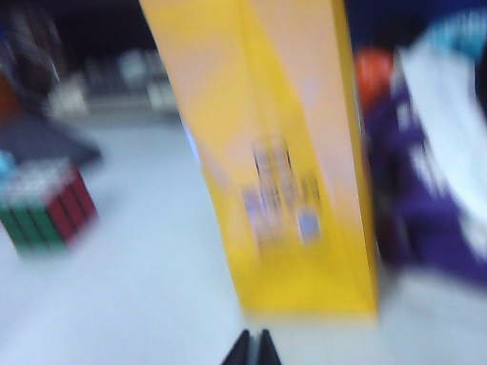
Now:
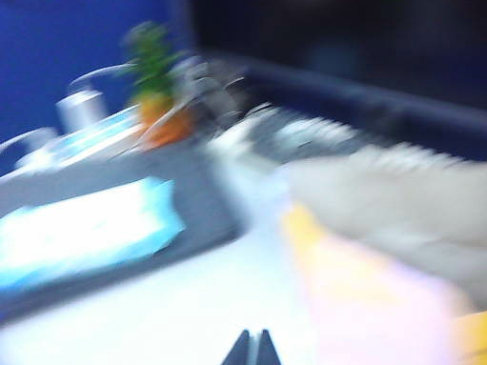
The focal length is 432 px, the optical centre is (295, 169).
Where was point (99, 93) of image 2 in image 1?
out of view
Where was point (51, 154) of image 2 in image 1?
out of view
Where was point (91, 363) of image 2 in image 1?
out of view
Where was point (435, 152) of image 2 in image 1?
hidden
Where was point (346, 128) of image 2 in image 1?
hidden
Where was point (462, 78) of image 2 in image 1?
out of view
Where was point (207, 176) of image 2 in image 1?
[45, 131]
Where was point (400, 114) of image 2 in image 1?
hidden
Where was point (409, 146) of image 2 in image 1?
hidden
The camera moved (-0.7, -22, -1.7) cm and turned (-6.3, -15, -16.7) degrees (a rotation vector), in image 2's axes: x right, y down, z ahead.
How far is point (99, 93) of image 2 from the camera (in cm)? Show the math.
Same point in image 1: out of view, so can't triangulate
Estimated depth ≈ 82.3 cm
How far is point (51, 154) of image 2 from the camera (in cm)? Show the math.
Same point in image 1: out of view, so can't triangulate
Estimated depth ≈ 76.3 cm
